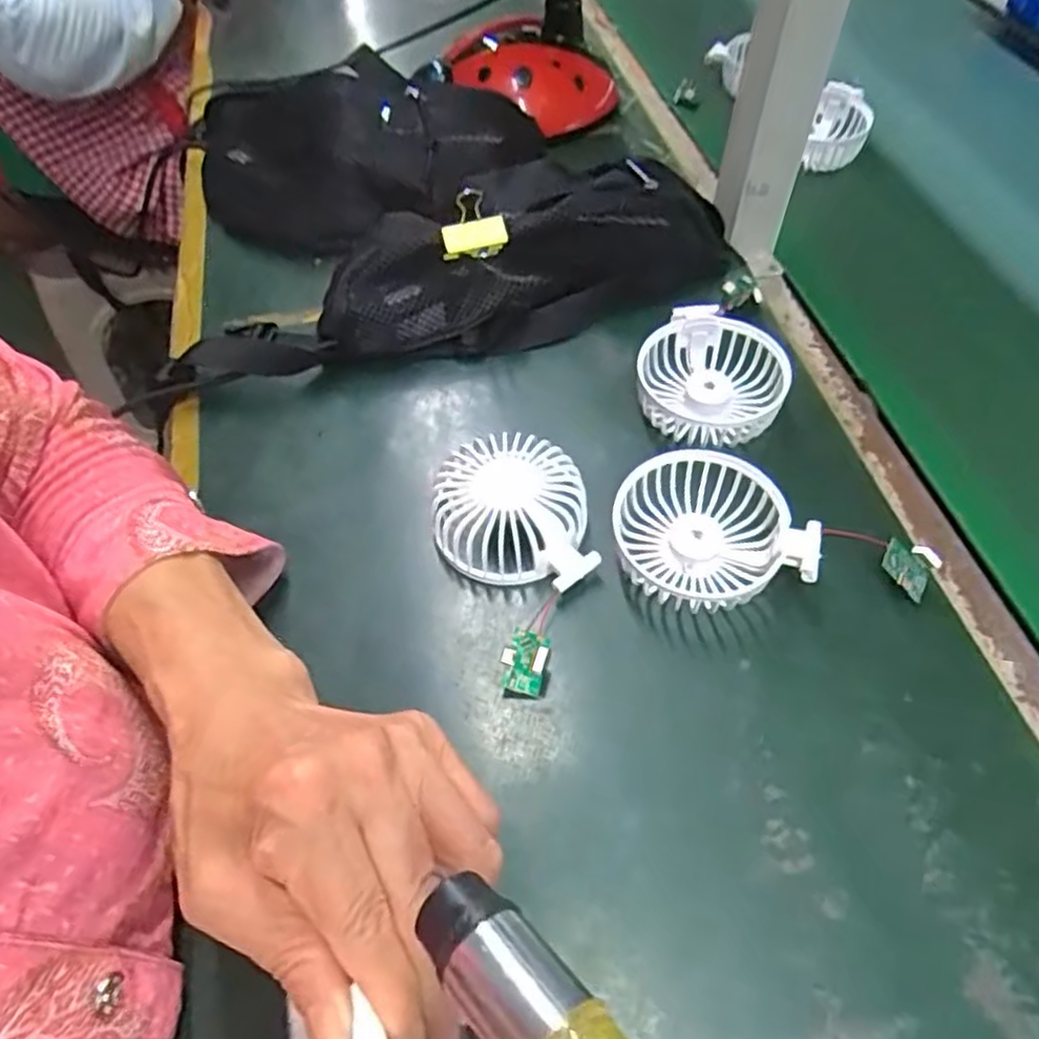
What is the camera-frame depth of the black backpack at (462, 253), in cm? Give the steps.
Edges: (165, 372), (727, 264)
Real size across the line of sight ≈ 43.1 cm
Size in the image = √((727 − 165)² + (372 − 264)²) = 572 px
Focal length ≈ 750 px
Depth = focal length × real size / size in the image = 750 × 43.1 / 572 = 56.5 cm
